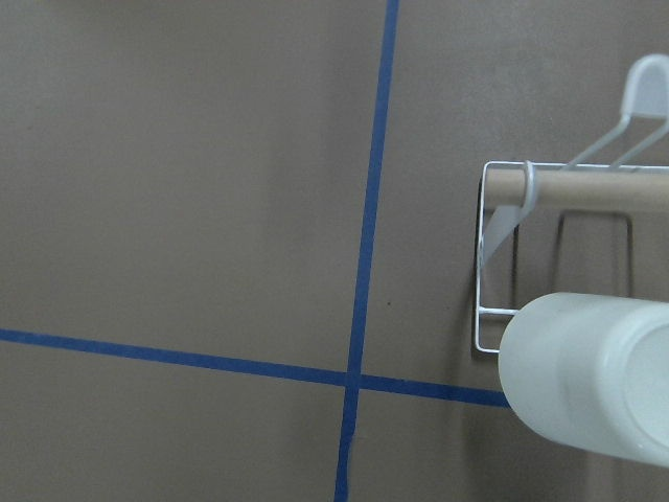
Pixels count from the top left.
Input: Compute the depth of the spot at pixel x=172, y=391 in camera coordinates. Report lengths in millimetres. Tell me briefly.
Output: The range from the camera to the spot at pixel x=172, y=391 is 374 mm.
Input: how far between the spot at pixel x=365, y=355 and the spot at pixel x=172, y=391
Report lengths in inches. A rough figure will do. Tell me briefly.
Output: Between the spot at pixel x=365, y=355 and the spot at pixel x=172, y=391, the distance is 6 in.
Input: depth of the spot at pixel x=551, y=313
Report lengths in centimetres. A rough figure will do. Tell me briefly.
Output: The spot at pixel x=551, y=313 appears at a camera distance of 22 cm.
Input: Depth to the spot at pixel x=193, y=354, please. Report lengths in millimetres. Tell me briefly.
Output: In camera coordinates, the spot at pixel x=193, y=354 has a depth of 375 mm.
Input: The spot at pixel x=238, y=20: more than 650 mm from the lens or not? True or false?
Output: false
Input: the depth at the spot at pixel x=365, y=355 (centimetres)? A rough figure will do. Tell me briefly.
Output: Along the camera's viewing axis, the spot at pixel x=365, y=355 is 35 cm out.
